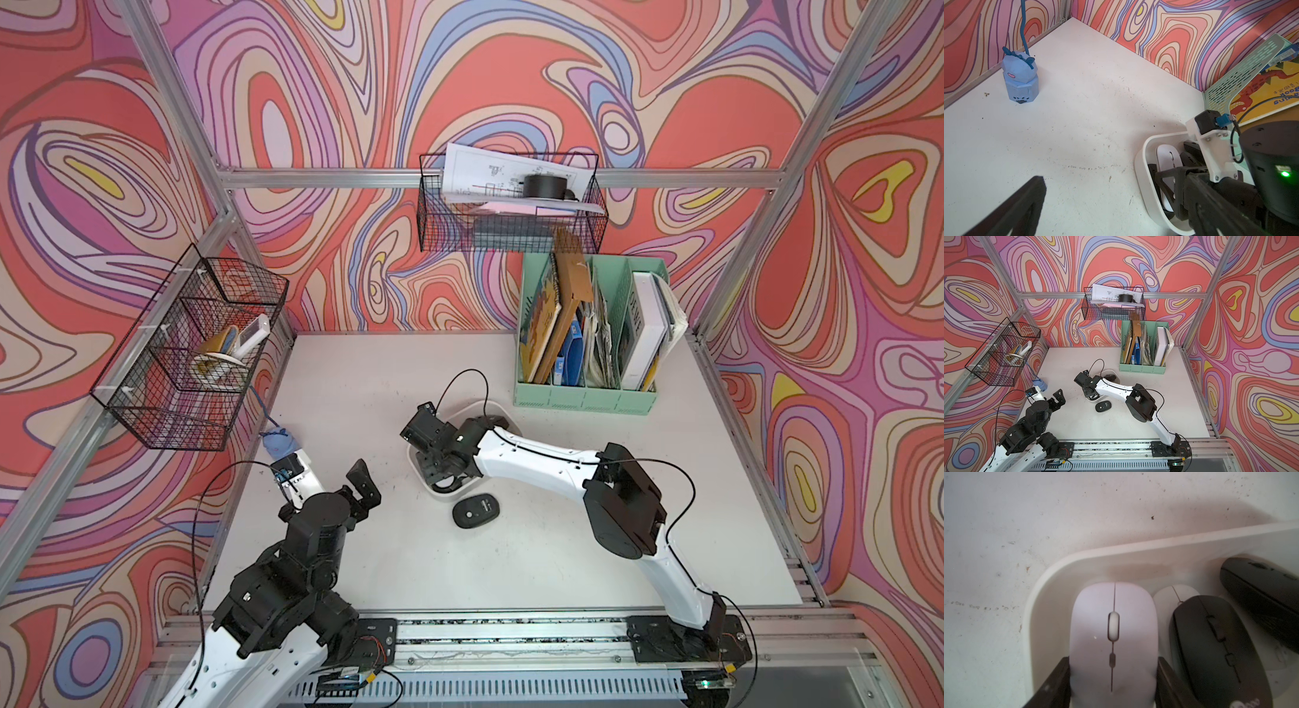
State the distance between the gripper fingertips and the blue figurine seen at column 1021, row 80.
Roughly 26.5 cm.
